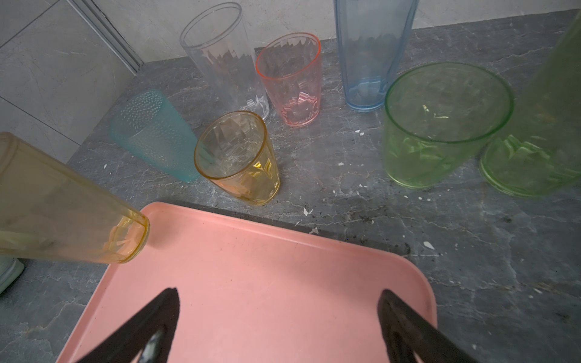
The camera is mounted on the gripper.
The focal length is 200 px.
Q: Check whether the width of the teal tumbler at (150, 130) is under 7 inches.
A: yes
Q: The salmon-pink tray — depth?
A: roughly 8.5 inches
Q: Report the depth value at the teal tumbler at (150, 130).
A: roughly 9.2 inches
